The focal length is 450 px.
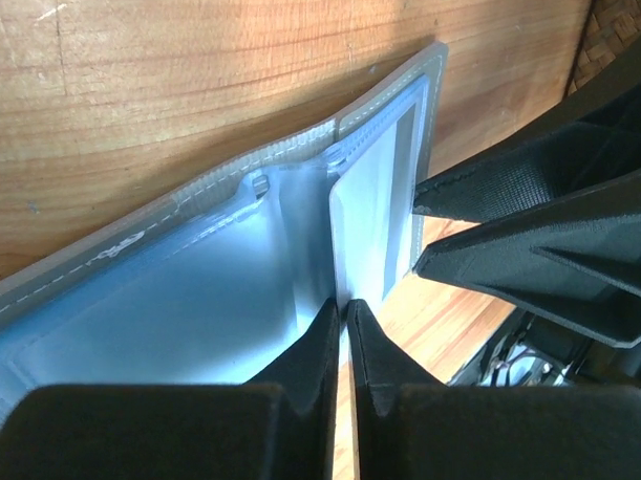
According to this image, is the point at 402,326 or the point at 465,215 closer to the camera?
the point at 465,215

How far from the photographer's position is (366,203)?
5.57 inches

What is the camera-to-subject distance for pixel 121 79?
0.272 feet

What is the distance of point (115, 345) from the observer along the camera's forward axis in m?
0.098

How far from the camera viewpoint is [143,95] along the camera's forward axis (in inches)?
3.43

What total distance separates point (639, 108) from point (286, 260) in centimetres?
12.5

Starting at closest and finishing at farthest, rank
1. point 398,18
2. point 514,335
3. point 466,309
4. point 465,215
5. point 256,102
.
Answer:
point 256,102
point 398,18
point 465,215
point 466,309
point 514,335

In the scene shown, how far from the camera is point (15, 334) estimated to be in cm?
8.3

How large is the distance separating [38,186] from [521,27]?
0.189 metres

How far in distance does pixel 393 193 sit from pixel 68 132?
0.103m

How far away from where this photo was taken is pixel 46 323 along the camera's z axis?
0.281 ft

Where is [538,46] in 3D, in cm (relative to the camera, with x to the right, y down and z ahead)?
(10.3, -9.2, 20.8)

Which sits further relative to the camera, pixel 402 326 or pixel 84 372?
pixel 402 326

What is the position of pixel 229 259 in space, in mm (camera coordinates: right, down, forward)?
(-22, 5, 111)

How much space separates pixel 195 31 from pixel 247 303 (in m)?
0.066

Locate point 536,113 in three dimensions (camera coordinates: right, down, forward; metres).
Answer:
(0.121, -0.071, 0.247)

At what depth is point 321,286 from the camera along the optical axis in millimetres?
140

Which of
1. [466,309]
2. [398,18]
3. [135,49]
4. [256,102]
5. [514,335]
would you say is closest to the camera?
[135,49]

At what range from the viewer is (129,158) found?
0.298 feet

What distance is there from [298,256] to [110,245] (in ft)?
0.172

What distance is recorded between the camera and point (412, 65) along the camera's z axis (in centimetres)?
13.9

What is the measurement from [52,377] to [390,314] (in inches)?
6.35

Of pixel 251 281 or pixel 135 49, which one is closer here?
pixel 135 49
